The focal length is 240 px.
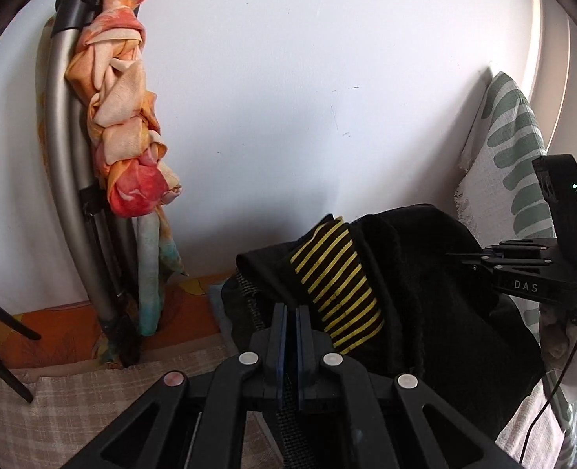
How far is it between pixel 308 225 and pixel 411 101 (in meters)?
0.224

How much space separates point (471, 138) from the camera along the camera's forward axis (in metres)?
0.340

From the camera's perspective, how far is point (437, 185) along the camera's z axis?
0.401 metres

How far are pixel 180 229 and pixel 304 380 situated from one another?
210mm

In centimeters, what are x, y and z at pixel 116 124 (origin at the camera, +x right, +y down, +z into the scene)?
(-9.2, -6.0, 9.5)

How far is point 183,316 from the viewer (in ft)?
0.708

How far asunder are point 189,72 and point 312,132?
134 millimetres

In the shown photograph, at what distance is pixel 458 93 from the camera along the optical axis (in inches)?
10.54

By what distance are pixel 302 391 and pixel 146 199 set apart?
127mm

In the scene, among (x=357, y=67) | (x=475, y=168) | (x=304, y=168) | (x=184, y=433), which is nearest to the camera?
(x=184, y=433)

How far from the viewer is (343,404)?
54mm

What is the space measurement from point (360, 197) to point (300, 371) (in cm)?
29.9

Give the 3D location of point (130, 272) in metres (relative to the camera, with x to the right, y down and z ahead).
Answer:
(-0.134, 0.031, 0.170)

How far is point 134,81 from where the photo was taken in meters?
0.085

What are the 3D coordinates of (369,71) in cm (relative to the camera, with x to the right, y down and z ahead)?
(8.4, -17.3, 20.1)

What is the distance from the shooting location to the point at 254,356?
7.4 centimetres

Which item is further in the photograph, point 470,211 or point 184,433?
point 470,211

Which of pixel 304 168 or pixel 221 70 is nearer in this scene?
pixel 221 70

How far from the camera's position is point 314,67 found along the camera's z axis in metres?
0.179

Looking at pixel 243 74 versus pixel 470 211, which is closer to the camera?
pixel 243 74

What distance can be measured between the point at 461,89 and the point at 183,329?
51.1cm

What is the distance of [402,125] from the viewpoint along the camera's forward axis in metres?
0.273

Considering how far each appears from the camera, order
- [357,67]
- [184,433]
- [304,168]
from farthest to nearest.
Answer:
[304,168] > [357,67] > [184,433]
